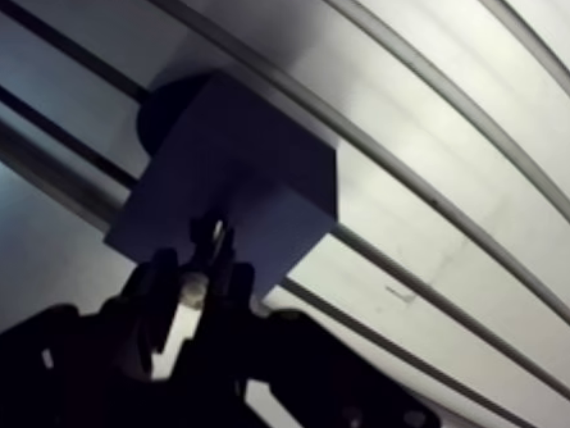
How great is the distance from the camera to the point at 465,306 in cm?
29.9

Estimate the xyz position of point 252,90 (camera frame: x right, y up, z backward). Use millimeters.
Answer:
(-16, 62, -239)

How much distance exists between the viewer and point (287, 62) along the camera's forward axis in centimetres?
23.0

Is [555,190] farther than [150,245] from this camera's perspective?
Yes

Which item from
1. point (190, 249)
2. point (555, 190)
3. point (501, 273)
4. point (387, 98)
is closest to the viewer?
point (190, 249)

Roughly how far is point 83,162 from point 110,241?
8.2 centimetres

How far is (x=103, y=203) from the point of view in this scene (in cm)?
28.3

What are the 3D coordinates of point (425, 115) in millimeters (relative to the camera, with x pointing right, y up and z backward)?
(71, 50, -239)

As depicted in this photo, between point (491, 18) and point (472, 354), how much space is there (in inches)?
8.91

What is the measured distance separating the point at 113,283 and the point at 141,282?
165 mm

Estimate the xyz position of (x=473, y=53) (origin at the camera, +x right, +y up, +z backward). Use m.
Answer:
(0.092, 0.079, -0.220)

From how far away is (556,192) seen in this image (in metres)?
0.260

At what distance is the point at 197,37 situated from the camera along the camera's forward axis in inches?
8.95

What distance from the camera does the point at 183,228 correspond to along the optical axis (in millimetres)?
201

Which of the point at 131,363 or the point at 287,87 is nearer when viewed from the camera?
the point at 131,363

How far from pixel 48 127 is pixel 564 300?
34.8 centimetres

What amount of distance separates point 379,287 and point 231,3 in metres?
0.185

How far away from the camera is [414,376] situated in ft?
1.105

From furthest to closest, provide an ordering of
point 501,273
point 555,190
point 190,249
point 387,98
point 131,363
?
point 501,273, point 555,190, point 387,98, point 190,249, point 131,363

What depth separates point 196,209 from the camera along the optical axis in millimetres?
196

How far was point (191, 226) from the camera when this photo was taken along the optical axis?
19.7cm

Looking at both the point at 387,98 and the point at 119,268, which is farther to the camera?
the point at 119,268

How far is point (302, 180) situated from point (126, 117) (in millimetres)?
113
